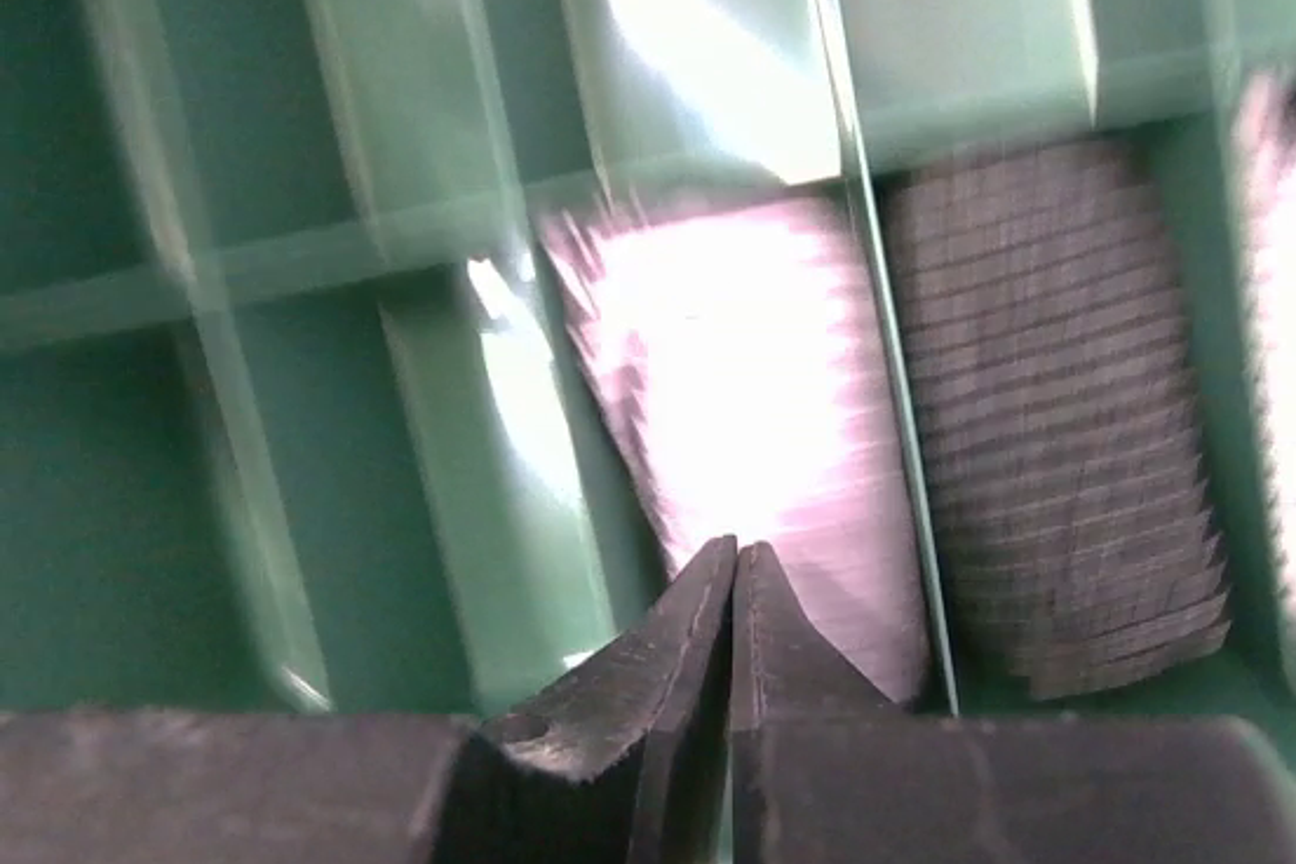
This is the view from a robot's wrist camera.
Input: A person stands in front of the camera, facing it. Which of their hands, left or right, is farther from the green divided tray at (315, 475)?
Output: Left
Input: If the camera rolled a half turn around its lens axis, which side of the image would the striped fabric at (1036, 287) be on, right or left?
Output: Left
